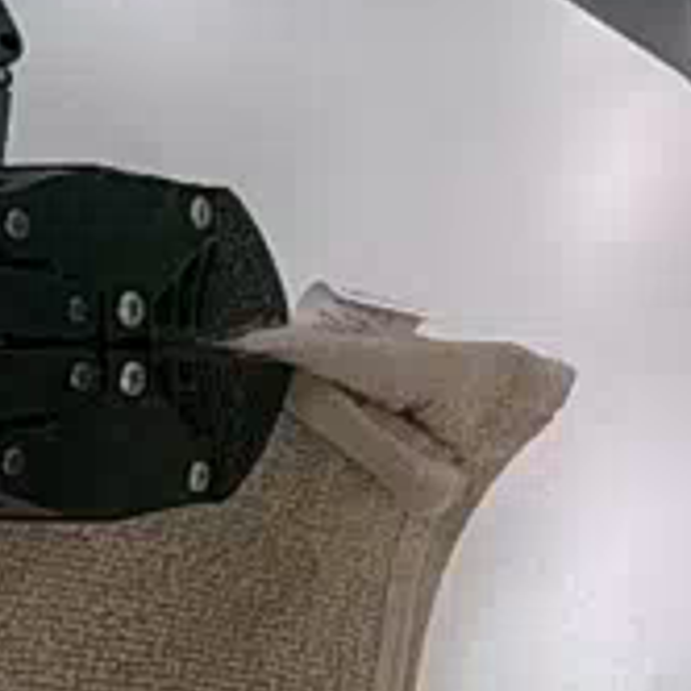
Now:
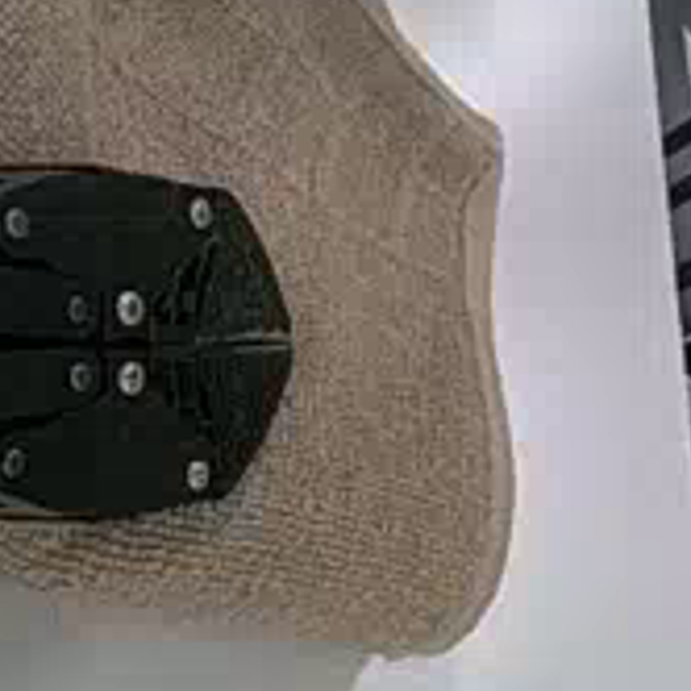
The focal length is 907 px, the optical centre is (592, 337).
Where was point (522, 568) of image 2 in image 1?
out of view
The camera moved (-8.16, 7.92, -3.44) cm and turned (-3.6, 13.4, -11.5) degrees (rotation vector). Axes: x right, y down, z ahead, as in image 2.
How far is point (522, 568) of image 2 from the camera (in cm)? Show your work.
In image 1: out of view, so can't triangulate
Depth ≈ 30.1 cm
